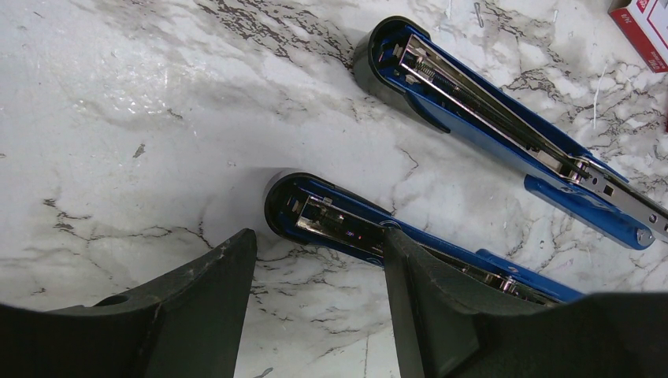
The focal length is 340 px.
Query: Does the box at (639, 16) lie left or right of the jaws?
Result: right
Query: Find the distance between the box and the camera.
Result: 20.3 cm
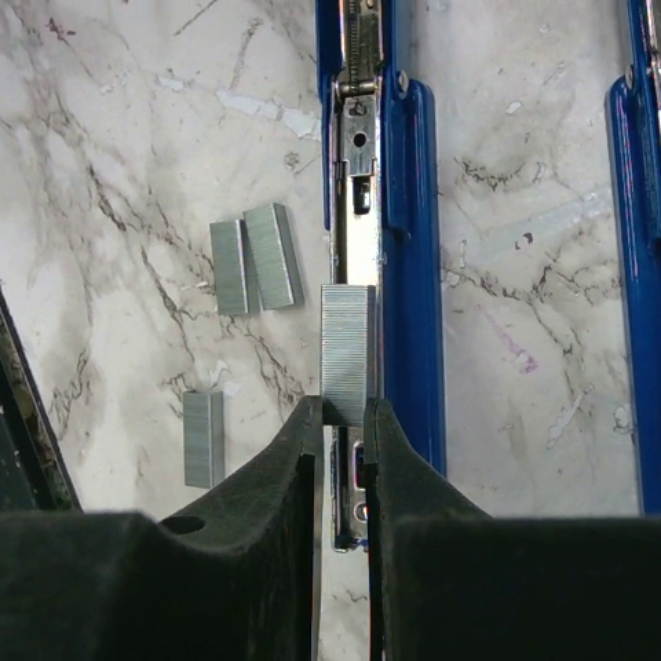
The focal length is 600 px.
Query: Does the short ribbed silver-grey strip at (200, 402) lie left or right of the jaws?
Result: left
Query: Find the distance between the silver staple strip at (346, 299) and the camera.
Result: 14.7 cm
